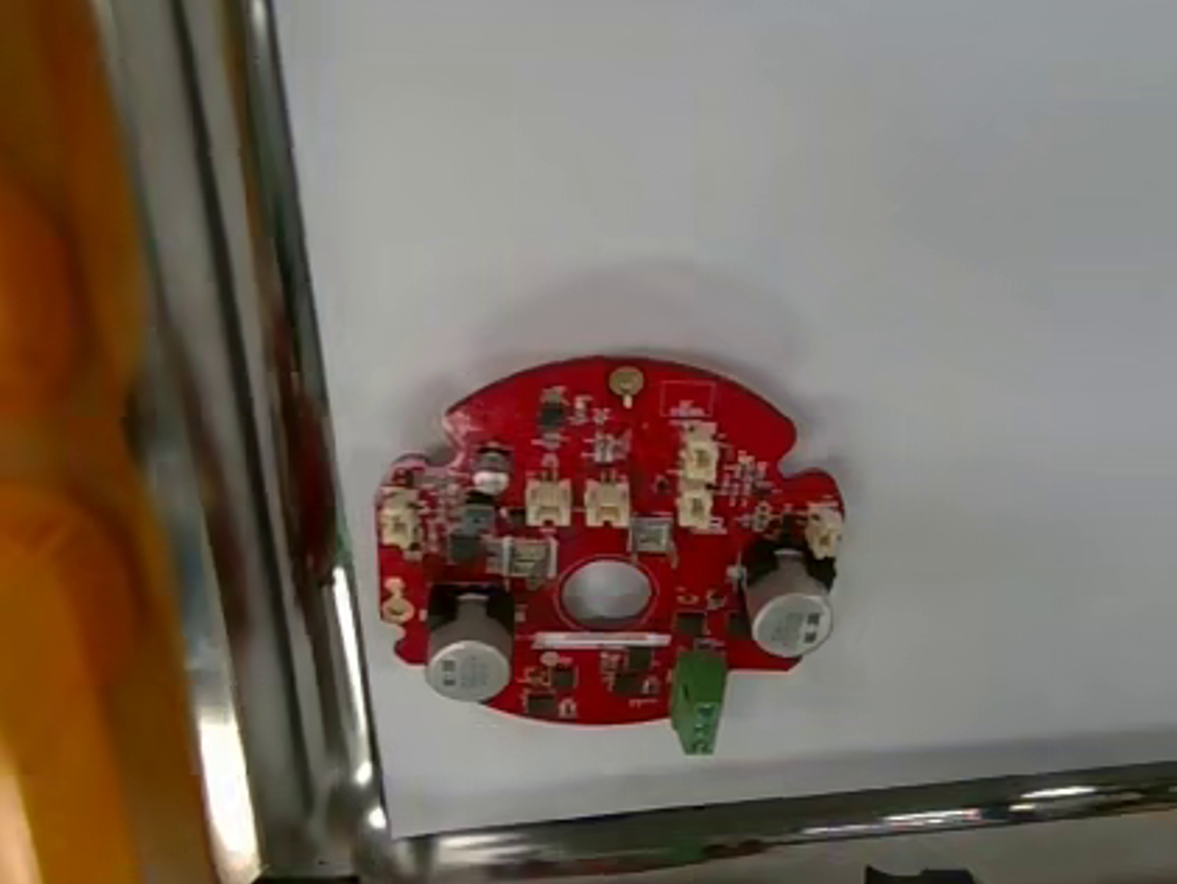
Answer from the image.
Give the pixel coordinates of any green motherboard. I can't tell, because I don't see any green motherboard.
